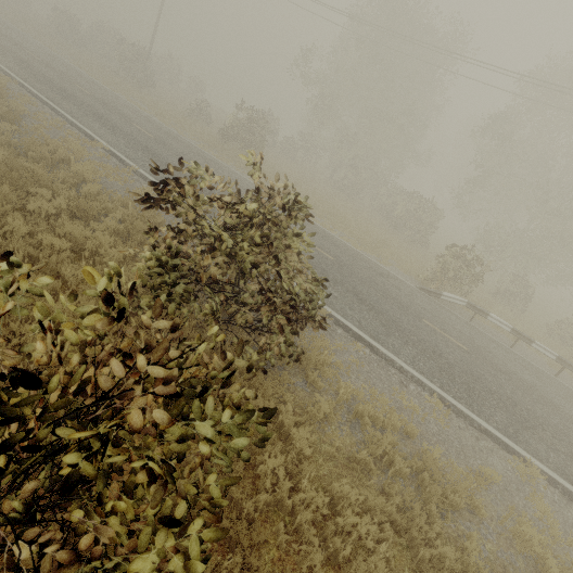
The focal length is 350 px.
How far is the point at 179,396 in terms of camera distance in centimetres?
217

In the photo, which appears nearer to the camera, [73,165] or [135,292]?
[135,292]

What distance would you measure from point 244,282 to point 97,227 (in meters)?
4.81

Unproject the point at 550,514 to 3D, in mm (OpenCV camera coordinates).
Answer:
(5313, 4574, 6709)

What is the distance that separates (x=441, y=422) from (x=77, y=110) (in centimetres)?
1954

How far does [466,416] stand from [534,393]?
436 centimetres

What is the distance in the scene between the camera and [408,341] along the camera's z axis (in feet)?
34.1

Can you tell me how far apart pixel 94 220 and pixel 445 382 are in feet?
33.8

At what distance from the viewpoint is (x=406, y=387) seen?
28.3 ft

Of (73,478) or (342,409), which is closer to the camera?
(73,478)

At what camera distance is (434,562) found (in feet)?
16.7

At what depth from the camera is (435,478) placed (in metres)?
5.98

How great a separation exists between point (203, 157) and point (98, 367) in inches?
724

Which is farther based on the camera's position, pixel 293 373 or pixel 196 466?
pixel 293 373

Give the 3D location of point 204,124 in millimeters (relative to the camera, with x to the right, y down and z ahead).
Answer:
(-6482, -13099, 28214)

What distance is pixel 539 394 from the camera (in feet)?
36.0

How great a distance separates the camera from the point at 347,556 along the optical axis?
15.0ft

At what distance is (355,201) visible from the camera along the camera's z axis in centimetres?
2751

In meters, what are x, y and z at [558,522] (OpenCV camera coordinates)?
(5.50, 4.76, 6.75)

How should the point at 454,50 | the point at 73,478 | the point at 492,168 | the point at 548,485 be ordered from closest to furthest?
the point at 73,478 → the point at 548,485 → the point at 492,168 → the point at 454,50

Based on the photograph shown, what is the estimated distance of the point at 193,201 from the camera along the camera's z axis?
5.04 meters

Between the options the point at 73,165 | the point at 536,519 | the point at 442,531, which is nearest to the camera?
the point at 442,531
